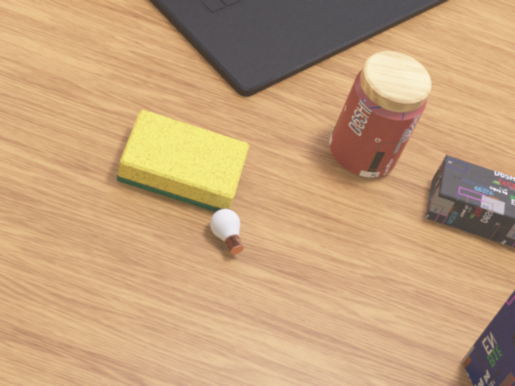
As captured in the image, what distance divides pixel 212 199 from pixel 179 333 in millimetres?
121

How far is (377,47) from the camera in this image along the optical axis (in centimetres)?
108.2

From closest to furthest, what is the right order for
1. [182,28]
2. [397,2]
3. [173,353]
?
1. [173,353]
2. [182,28]
3. [397,2]

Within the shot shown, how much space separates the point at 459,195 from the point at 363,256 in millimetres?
98

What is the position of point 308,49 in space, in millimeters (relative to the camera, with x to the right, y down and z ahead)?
(48, -134, 1041)

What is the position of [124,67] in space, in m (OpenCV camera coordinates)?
(-0.118, -0.111, 0.991)

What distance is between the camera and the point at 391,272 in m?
0.920

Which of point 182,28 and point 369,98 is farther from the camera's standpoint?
point 182,28

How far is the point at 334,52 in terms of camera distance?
3.456 ft

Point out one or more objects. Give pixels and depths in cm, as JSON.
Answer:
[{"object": "jar", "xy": [380, 113], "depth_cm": 91.0}, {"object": "sponge", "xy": [182, 162], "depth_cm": 90.6}]

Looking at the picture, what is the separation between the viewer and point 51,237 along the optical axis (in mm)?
866

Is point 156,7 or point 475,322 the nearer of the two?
point 475,322

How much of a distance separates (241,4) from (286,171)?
19.3 centimetres

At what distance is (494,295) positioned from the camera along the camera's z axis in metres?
0.929

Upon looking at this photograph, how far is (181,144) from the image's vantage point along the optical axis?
0.917 meters

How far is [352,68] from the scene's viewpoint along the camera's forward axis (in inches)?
41.60

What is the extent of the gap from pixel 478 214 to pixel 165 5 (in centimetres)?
34.6

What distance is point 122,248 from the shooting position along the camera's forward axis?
874mm
